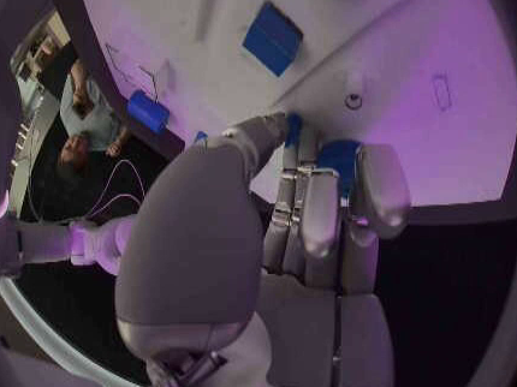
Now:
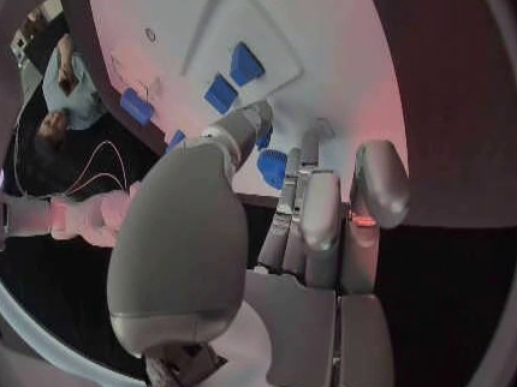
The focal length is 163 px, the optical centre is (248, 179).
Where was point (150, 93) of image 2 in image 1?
[159, 84]
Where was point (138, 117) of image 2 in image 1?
[150, 123]
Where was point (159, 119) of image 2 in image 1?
[177, 125]
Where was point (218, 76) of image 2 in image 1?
[266, 10]
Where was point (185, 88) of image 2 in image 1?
[206, 63]
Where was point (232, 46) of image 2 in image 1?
out of view
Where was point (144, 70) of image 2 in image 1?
[148, 52]
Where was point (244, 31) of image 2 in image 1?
out of view
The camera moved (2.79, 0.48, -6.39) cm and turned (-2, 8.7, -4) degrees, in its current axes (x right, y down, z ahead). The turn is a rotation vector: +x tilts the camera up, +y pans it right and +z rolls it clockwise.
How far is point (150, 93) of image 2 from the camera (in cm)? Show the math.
In image 1: (159, 84)
Lens distortion: too large to triangulate
Estimated depth ≈ 18.5 cm
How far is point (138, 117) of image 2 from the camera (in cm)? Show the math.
In image 1: (150, 123)
Lens distortion: too large to triangulate
Estimated depth ≈ 23.7 cm
